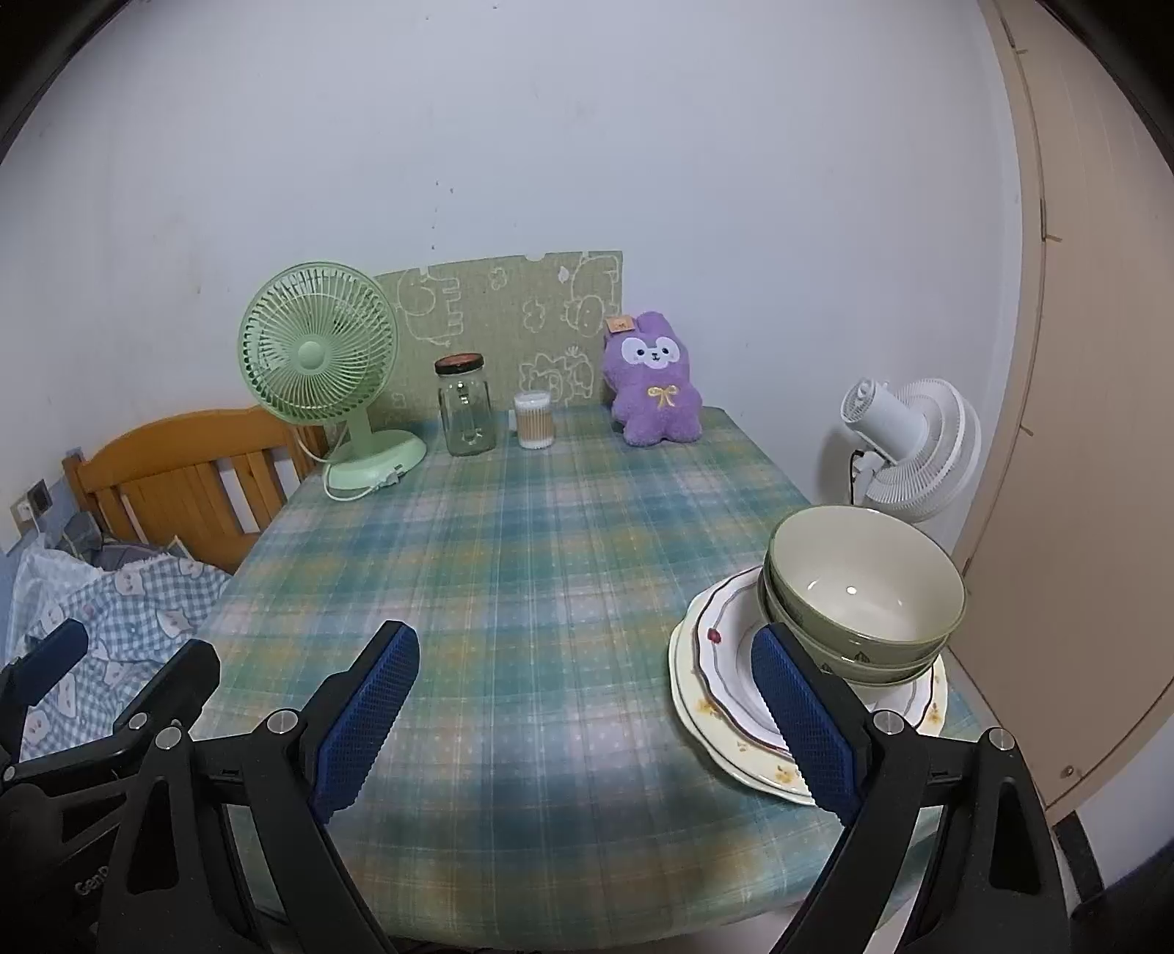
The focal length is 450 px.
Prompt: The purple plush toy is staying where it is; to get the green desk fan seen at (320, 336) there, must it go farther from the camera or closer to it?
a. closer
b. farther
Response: b

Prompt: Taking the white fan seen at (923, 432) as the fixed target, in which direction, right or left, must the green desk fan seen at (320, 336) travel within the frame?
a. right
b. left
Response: a

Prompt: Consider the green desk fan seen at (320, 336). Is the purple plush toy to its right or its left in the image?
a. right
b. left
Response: a

